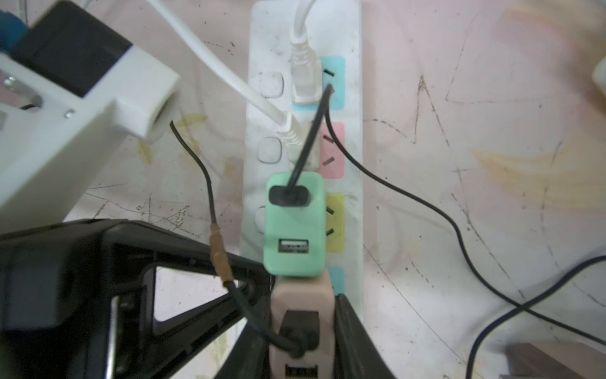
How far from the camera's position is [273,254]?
0.081 meters

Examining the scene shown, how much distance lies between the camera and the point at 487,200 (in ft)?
0.494

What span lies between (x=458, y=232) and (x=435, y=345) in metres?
0.074

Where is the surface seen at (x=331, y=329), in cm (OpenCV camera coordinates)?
(1.1, 4.4, 7.0)

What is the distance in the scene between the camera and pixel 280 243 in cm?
8.2

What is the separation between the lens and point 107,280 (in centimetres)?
7.7

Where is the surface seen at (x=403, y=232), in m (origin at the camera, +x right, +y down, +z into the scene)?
(0.075, 0.030, 0.153)

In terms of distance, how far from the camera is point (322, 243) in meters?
0.082

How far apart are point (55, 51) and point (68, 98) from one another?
0.056 feet

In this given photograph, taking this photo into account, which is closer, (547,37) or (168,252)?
(168,252)

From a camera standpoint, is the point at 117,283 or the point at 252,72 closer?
the point at 117,283

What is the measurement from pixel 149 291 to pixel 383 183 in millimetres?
147

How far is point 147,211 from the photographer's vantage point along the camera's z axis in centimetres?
17.2

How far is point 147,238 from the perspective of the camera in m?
0.087

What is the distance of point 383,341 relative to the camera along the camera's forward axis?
0.486ft

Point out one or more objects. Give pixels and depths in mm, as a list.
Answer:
- white power strip (353, 184): 132 mm
- pale pink USB adapter (300, 295): 74 mm
- green adapter (295, 226): 83 mm

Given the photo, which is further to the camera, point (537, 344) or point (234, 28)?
point (234, 28)

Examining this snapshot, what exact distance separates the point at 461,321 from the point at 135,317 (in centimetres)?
19.0
